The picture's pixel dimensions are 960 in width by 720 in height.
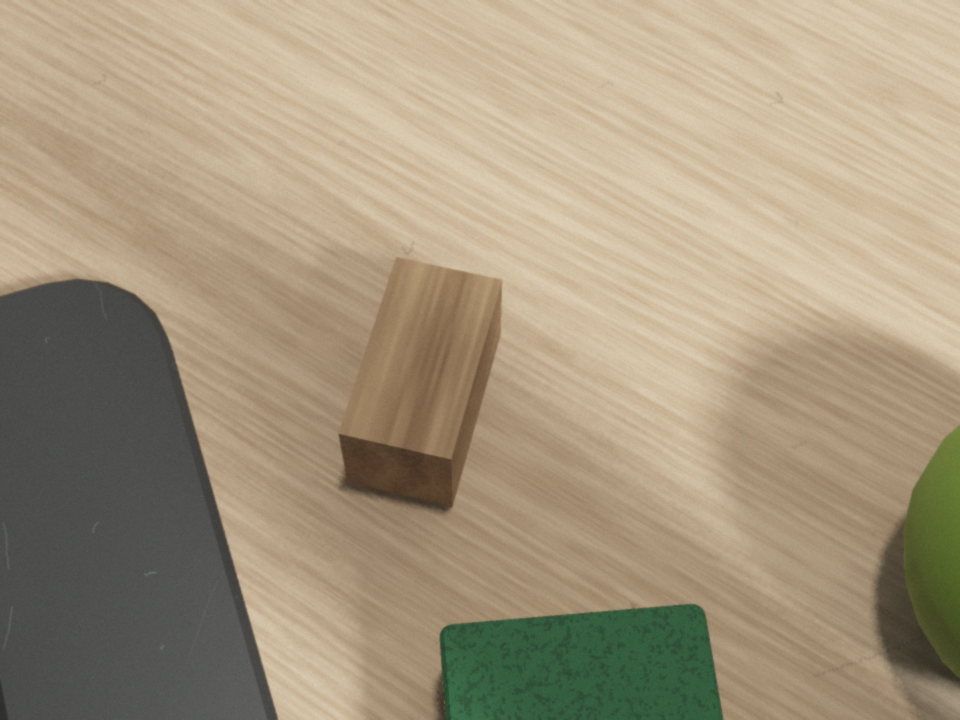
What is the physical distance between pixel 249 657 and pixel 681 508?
107mm

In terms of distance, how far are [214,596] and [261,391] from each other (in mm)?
58

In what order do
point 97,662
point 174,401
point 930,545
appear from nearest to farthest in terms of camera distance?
point 930,545 → point 97,662 → point 174,401

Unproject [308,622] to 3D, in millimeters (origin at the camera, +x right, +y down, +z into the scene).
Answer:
(-39, 60, 342)

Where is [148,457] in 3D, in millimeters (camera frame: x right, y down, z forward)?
(-78, 23, 351)

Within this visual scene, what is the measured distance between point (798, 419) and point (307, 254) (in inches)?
5.20

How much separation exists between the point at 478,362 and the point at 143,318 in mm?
87

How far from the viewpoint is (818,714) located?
33.3cm

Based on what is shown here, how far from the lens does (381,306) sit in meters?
0.352

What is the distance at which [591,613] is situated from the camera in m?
0.315

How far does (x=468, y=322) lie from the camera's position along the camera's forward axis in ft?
1.148

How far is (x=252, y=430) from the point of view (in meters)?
0.366

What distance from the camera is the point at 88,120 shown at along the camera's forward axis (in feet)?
1.349

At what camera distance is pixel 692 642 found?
311 millimetres

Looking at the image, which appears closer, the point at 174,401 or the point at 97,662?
the point at 97,662

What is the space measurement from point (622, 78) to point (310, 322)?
11.5cm

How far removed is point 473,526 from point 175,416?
0.248 ft

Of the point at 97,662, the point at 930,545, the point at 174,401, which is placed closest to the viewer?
the point at 930,545

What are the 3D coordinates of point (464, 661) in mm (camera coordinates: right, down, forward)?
(-3, 62, 309)

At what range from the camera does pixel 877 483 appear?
360 mm

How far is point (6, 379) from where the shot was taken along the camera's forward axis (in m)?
0.361

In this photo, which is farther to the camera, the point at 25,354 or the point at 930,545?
the point at 25,354
